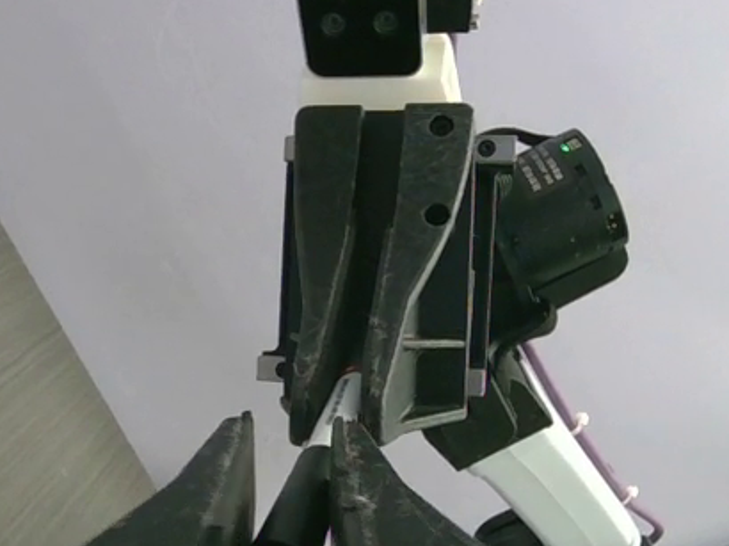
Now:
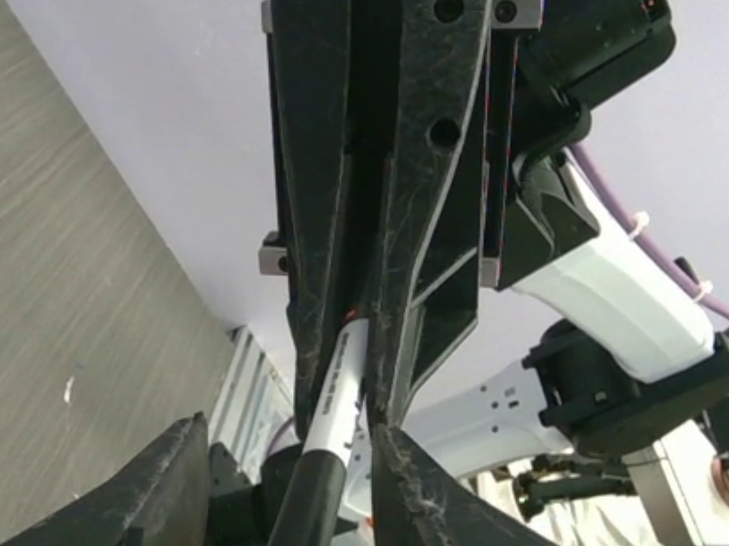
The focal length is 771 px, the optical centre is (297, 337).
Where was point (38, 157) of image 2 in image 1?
[9, 353]
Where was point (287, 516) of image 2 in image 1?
moved
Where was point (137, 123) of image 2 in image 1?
[107, 326]
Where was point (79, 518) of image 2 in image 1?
on the gripper
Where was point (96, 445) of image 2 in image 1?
out of view
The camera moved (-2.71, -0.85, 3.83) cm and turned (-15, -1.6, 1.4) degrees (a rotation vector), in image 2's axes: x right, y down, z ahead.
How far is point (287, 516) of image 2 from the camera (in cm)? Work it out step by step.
Match in image 1: it moved, so can't triangulate
Depth ≈ 14.4 cm
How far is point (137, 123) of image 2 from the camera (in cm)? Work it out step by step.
Match in image 1: (107, 326)
Lens distortion: small
Without the rotation = (107, 326) rotated by (15, 1.6, -1.4) degrees = (120, 124)
Disparity in x = 120 − 137 = -17 px
Pixels from centre = 120 − 297 = -177 px
Depth = (focal length × move right − pixels from centre × move ahead) ÷ disparity = (771 × (-2.71) − (-177) × 3.83) ÷ (-17) = (-2089.41 − (-677.91)) ÷ (-17) = -1411.5 ÷ (-17) = 83.0 cm
